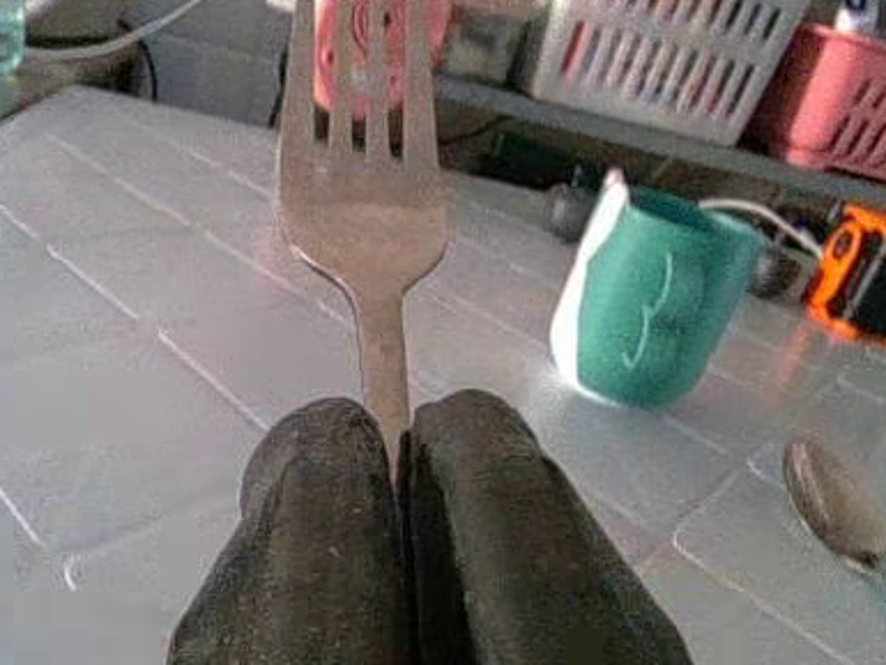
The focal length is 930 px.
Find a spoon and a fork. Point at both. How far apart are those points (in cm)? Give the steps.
Spoon: pixel (831, 505), depth ~ 38.1 cm
Fork: pixel (362, 210), depth ~ 13.5 cm
Gap in the image plane ~ 22.0 cm
Depth gap = 38.1 - 13.5 = 24.6 cm
Distance = sqrt(gap in the image plane**2 + depth gap**2) = sqrt(22.0**2 + 24.6**2) = 33.0 cm
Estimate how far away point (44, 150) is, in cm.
62.8
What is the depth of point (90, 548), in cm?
25.9
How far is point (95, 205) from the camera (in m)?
0.542
